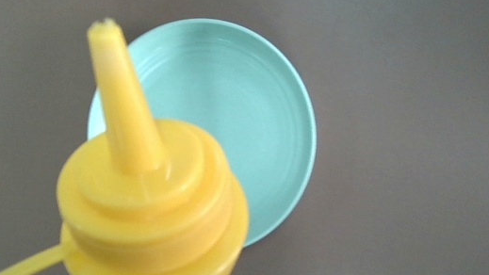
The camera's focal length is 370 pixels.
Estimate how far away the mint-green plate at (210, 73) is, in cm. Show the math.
Real size ≈ 17.5 cm
Edge pixels: (174, 21), (299, 197)
Size in pixels = √((299 − 174)² + (197 − 21)²) = 216 px
Distance = focal length × real size / size in pixels = 370 × 17.5 / 216 = 30.0 cm
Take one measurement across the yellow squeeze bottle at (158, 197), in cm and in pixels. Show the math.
Real size ≈ 4.8 cm
Edge pixels: (66, 267), (222, 150)
Size in pixels = √((222 − 66)² + (267 − 150)²) = 195 px
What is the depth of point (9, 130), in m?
0.38
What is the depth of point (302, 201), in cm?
32.0
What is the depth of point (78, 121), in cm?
35.7
